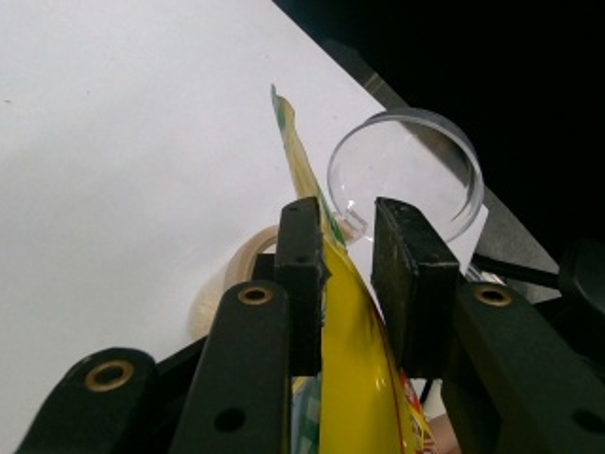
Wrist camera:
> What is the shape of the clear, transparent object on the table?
Round, with a raised rim
> So how far away from us is the spot at pixel (350,369) in this picture? Tell me briefly.
Somewhere near 85 millimetres.
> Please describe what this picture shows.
A black two-jawed gripper is positioned around a shiny yellow packet above a white tabletop, with a clear round object and a roll of tape nearby.
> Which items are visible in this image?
A black gripper, a yellow packet, a clear round object, a beige roll that resembles tape, and a white table are visible.
> What distance is the lid at pixel (416,171) from the camera at? Tell me briefly.
Roughly 213 millimetres.
